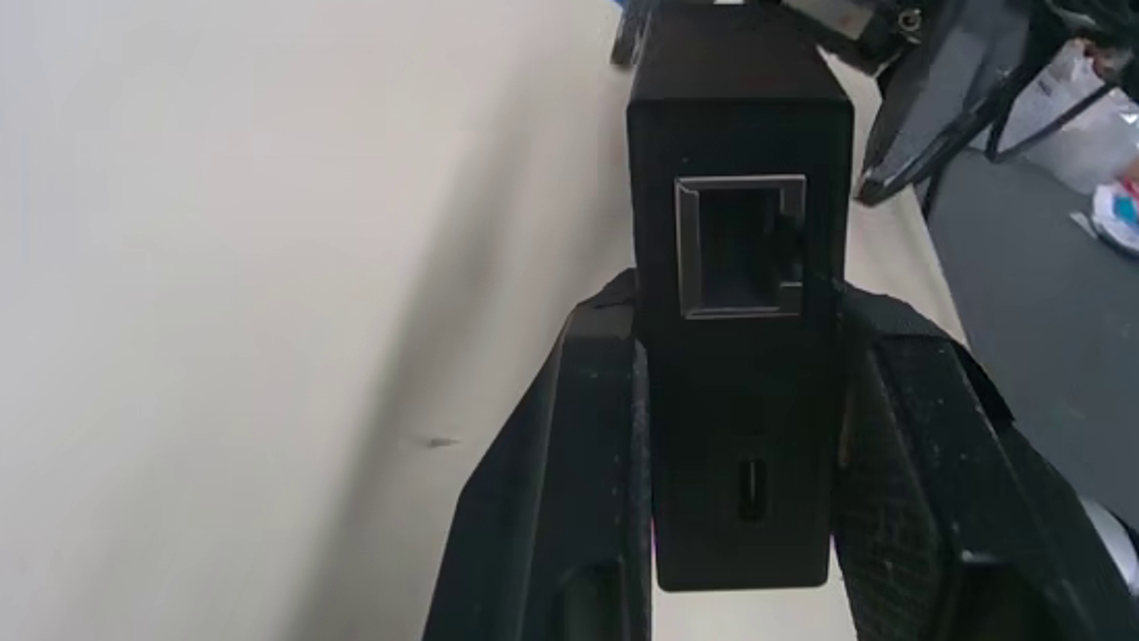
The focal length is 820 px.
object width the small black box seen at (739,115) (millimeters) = 20
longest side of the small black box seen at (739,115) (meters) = 0.07
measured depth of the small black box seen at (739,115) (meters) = 0.08
